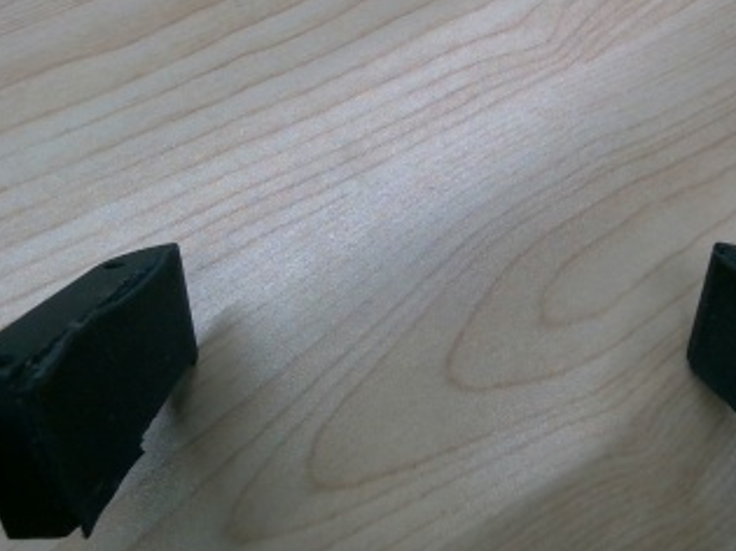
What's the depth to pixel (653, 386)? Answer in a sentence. Seen from the camera, pixel (653, 386) lies at a depth of 9.0 cm.
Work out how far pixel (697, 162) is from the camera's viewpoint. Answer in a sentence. The distance between the camera and pixel (697, 162) comes out to 10.8 cm.
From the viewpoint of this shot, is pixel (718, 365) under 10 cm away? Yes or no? yes
